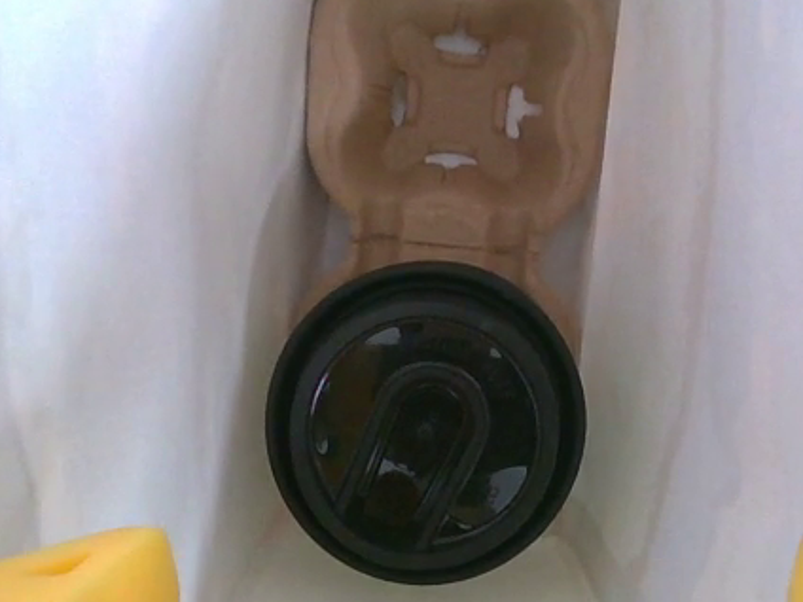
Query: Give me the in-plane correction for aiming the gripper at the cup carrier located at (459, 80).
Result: 1.0 centimeters left and 1.5 centimeters up
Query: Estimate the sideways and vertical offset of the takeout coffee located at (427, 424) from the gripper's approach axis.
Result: 1.4 centimeters left and 4.5 centimeters down
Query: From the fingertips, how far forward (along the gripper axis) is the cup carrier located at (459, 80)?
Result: 24.2 centimeters
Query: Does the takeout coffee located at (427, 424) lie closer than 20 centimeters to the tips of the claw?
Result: yes
